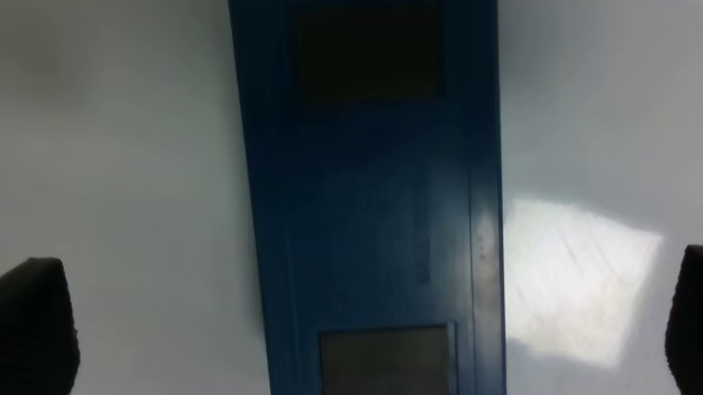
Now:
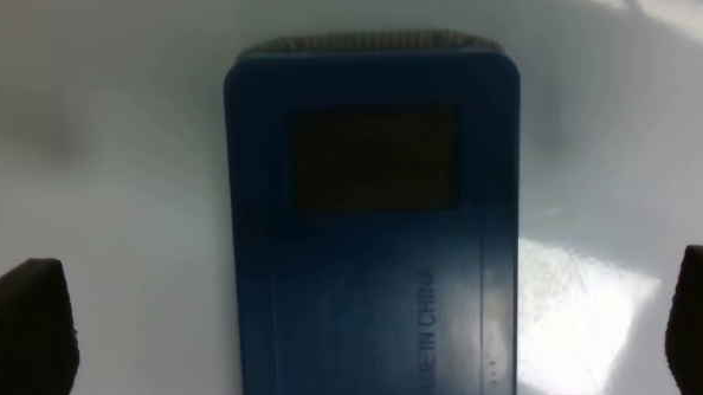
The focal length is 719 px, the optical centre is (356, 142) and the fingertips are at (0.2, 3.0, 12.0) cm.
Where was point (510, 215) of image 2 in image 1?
[492, 111]
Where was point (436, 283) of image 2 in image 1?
[428, 171]
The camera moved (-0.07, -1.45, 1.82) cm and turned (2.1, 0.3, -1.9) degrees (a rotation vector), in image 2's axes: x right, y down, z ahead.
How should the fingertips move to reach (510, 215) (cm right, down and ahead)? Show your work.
Match in image 1: (492, 111)
Lens distortion: small
Without the rotation = (492, 111) rotated by (-2.1, -0.3, 1.9) degrees = (489, 142)
Disparity in y = 142 - 215 = -73 px
Pixels from centre = 142 - 142 = 0 px
Depth = (focal length · move down - pixels from centre · move ahead) / disparity = (719 · (-1.45) - 0 · 1.82) / (-73) = (-1042.55 - 0) / (-73) = -1042.55 / (-73) = 14.3 cm
Right of the camera = (x - centre x) · depth / focal length = (510 - 356) · 14.3 / 719 = 3.1 cm
Down from the camera = (y - centre y) · depth / focal length = (215 - 142) · 14.3 / 719 = 1.5 cm
From the fingertips = (right, down, depth) - fingertips = (3.1, 1.5, 14.3) - (0.2, 3.0, 12.0) = (2.9, -1.5, 2.3) cm
Between the fingers? no
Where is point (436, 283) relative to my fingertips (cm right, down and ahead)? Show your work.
Match in image 1: (428, 171)
Lens distortion: small
Without the rotation = (428, 171) rotated by (-2.1, -0.3, 1.9) degrees = (423, 200)
Disparity in y = 200 - 283 = -83 px
Pixels from centre = 200 - 142 = 58 px
Depth = (focal length · move down - pixels from centre · move ahead) / disparity = (719 · (-1.45) - 58 · 1.82) / (-83) = (-1042.55 - 105.56) / (-83) = -1148.11 / (-83) = 13.8 cm
Right of the camera = (x - centre x) · depth / focal length = (436 - 356) · 13.8 / 719 = 1.5 cm
Down from the camera = (y - centre y) · depth / focal length = (283 - 142) · 13.8 / 719 = 2.7 cm
From the fingertips = (right, down, depth) - fingertips = (1.5, 2.7, 13.8) - (0.2, 3.0, 12.0) = (1.3, -0.3, 1.8) cm
Between the fingers? no
